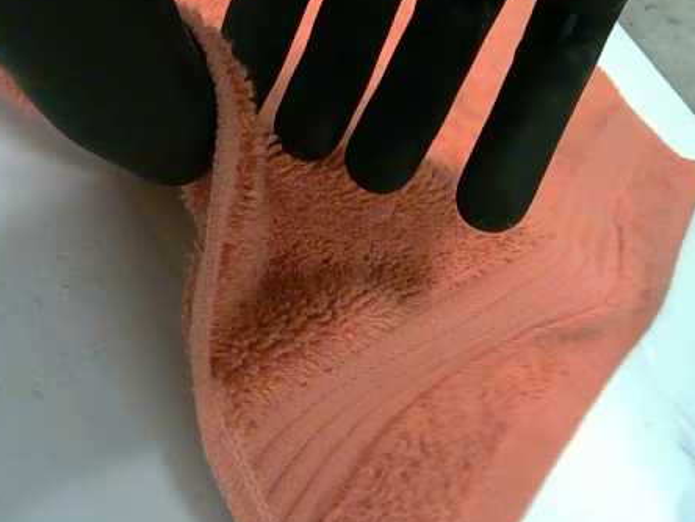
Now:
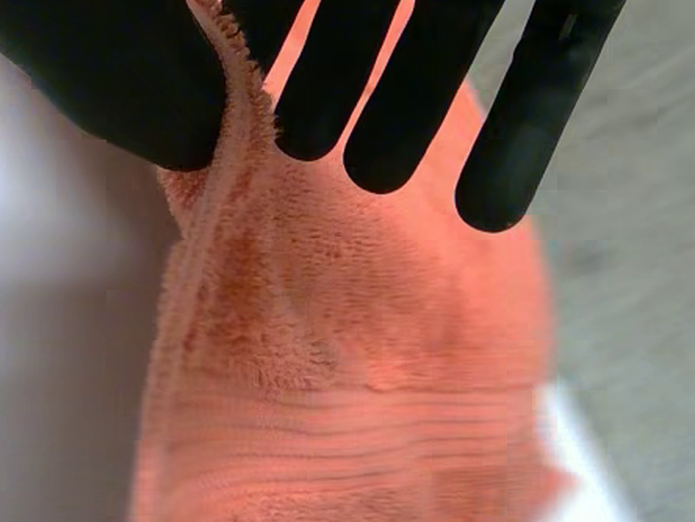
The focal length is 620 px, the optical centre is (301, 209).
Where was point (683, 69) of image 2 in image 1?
out of view
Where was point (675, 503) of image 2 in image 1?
out of view
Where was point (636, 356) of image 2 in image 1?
out of view
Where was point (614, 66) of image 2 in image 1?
out of view
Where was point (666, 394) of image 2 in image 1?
out of view
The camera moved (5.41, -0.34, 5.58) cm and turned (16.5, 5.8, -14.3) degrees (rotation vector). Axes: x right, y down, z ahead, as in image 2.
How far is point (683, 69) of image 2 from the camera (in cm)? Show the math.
Match in image 1: out of view, so can't triangulate
Depth by eye ≈ 47.9 cm
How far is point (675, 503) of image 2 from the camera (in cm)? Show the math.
Match in image 1: out of view, so can't triangulate
Depth by eye ≈ 45.4 cm
